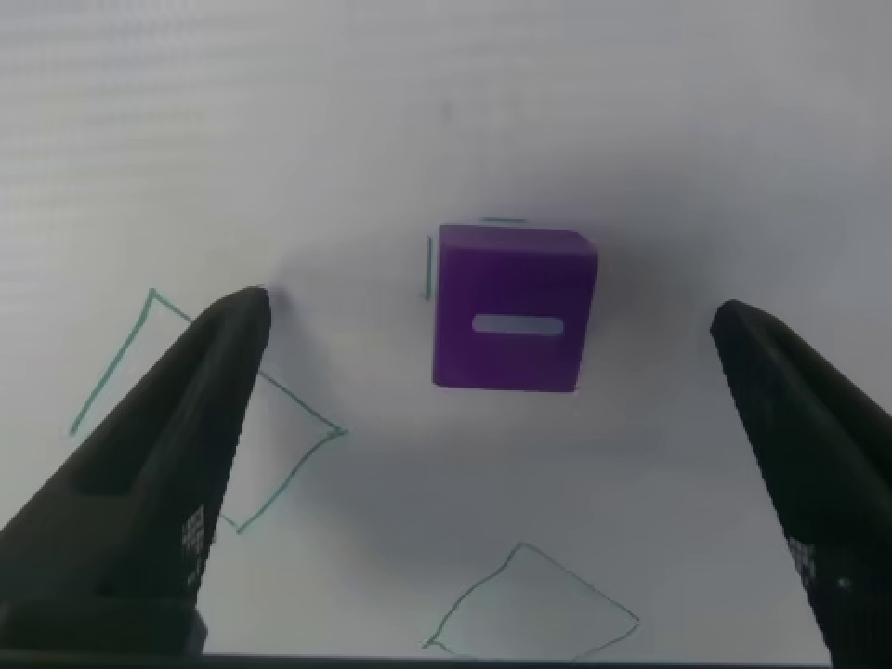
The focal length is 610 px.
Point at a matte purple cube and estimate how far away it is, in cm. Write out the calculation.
Location: (515, 270)
Edge pixels: (512, 390), (519, 228)
Span in pixels = sqrt((519 - 512)^2 + (390 - 228)^2) = 162 px
True span ≈ 3.2 cm
Distance = focal length * true span / span in pixels = 610 * 3.2 / 162 = 12.0 cm
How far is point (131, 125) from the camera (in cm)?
11.3
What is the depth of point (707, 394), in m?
0.142
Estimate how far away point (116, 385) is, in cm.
13.8
